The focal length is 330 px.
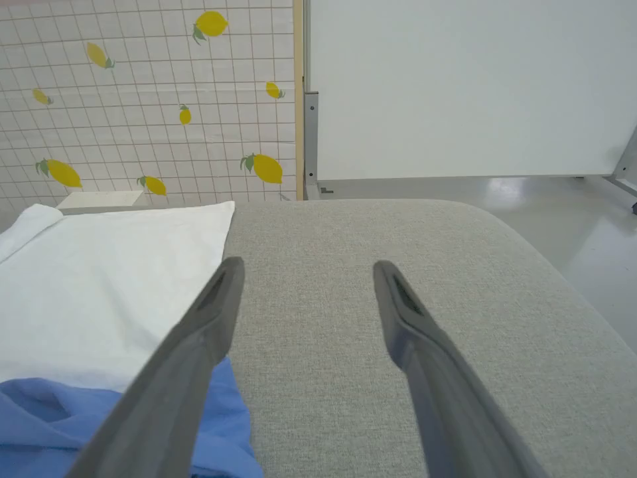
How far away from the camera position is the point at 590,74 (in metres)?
1.01

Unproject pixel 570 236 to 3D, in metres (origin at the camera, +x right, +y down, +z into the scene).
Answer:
(0.792, -0.007, 1.064)

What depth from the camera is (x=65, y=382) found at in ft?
0.70

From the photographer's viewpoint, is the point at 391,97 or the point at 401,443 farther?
the point at 391,97

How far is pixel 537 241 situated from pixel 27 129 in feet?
4.92

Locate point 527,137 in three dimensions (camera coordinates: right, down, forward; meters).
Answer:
(0.696, -0.337, 1.119)

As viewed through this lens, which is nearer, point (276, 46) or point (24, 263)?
point (24, 263)

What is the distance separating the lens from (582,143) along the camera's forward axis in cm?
114.6

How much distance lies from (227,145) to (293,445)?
815 millimetres

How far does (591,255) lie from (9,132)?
1682 mm

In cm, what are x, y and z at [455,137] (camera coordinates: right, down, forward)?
(44.7, -33.4, 109.4)

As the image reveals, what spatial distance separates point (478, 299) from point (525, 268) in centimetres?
9.8

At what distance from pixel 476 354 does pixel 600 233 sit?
1129 millimetres

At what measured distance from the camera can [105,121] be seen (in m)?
0.81

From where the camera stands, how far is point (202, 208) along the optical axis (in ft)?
1.39

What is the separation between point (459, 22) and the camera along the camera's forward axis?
0.90 metres

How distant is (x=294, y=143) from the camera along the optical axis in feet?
2.92

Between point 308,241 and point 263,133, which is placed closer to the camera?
point 308,241

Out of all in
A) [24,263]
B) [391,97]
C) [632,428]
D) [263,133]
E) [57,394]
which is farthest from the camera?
[391,97]

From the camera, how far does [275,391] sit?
221 millimetres

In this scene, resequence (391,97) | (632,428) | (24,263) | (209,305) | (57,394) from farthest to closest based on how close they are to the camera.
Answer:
(391,97), (24,263), (632,428), (57,394), (209,305)

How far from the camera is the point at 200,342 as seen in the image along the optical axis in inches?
2.77

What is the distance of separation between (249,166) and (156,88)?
30.1 cm
